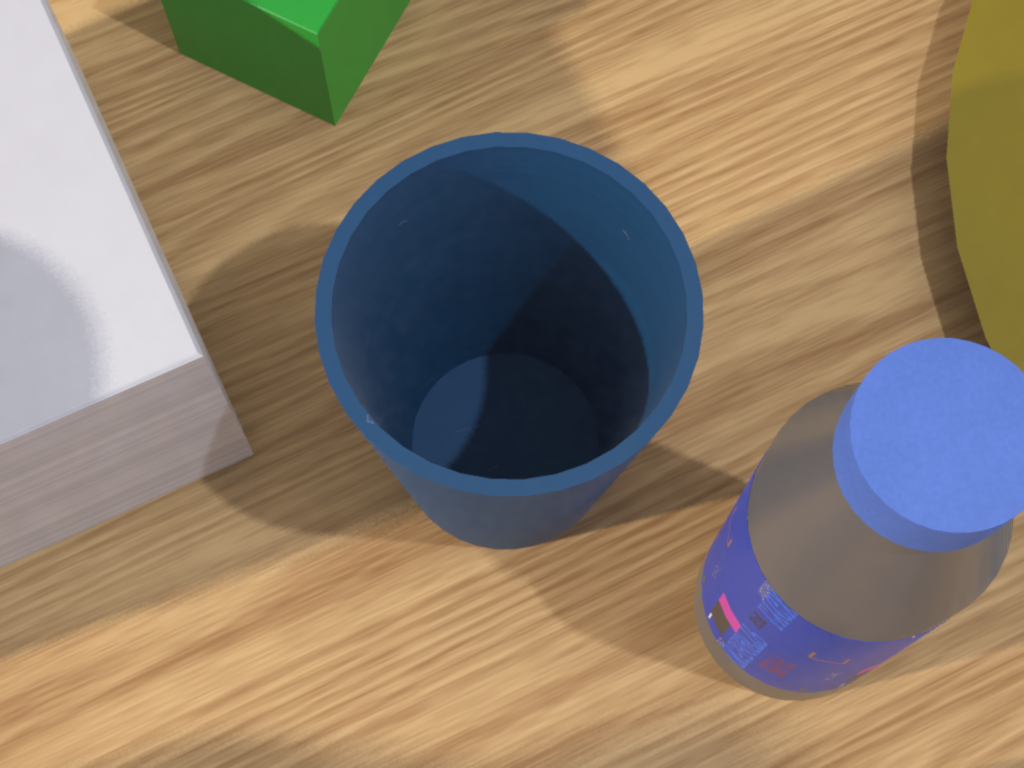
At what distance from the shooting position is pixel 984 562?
0.870 feet

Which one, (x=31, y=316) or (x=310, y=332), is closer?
(x=31, y=316)

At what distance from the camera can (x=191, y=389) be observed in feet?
1.069

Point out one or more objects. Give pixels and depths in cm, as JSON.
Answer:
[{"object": "cup", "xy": [508, 329], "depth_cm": 37.3}]

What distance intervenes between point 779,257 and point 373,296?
0.120 m

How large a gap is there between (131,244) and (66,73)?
0.041m

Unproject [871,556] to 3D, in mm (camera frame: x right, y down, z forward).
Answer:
(57, 27, 258)

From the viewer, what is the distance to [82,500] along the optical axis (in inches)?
13.98

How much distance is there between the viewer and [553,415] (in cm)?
38.0

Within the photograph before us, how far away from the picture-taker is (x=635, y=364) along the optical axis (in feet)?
1.108

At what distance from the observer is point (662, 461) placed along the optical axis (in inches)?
15.01

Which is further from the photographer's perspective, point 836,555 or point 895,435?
point 836,555

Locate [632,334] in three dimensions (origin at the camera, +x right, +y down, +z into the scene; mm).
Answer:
(25, -10, 336)

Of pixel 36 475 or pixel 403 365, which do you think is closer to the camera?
pixel 36 475

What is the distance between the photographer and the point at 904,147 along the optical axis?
1.336 ft

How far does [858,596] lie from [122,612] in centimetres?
17.7

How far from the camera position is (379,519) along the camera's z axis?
376mm

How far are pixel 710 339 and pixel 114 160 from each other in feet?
0.480
